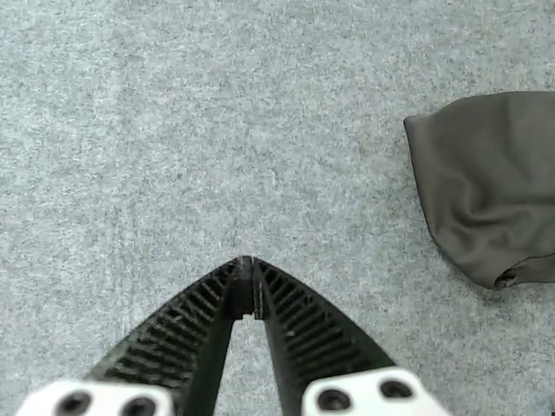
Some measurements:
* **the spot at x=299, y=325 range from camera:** 0.097 meters
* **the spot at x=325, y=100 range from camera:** 0.333 meters
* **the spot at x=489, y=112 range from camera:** 0.323 meters
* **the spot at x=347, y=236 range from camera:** 0.317 meters
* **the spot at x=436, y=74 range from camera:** 0.331 meters
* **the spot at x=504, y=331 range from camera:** 0.302 meters
